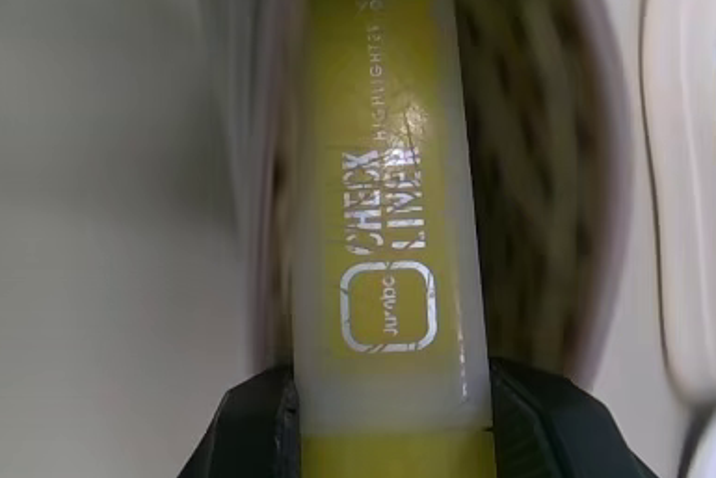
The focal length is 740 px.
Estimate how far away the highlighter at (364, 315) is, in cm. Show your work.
Actual span ≈ 2.4 cm
Edges: (293, 318), (482, 311)
Span in pixels = √((482 - 293)² + (318 - 311)²) = 189 px
Distance from the camera = focal length · actual span / span in pixels = 740 · 2.4 / 189 = 9.4 cm
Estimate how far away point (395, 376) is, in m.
0.09
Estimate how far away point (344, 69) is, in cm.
10.2
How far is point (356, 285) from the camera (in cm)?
9.4
